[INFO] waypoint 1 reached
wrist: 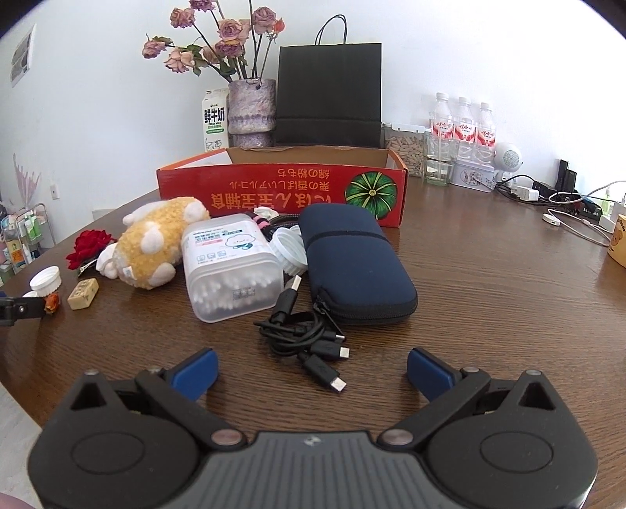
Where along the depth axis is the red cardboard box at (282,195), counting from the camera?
339 mm
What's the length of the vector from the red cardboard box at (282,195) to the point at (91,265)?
242 mm
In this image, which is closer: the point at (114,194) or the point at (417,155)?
The point at (417,155)
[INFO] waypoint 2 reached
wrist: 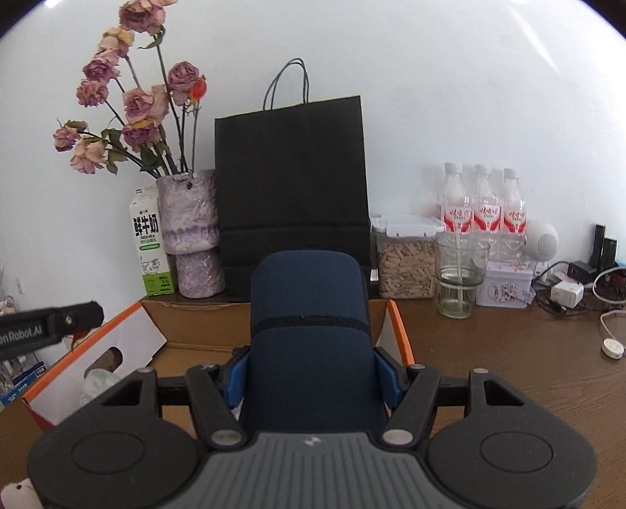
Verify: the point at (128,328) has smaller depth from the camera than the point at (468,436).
No
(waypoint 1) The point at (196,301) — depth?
179 mm
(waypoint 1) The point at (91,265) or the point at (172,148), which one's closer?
The point at (91,265)
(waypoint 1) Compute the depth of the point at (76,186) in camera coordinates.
1025 mm
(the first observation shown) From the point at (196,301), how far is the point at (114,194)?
1203 mm
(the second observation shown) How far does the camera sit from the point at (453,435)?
52 mm
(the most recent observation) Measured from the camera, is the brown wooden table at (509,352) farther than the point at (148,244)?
No
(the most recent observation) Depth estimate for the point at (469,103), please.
425 mm
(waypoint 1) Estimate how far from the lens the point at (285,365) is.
161 mm
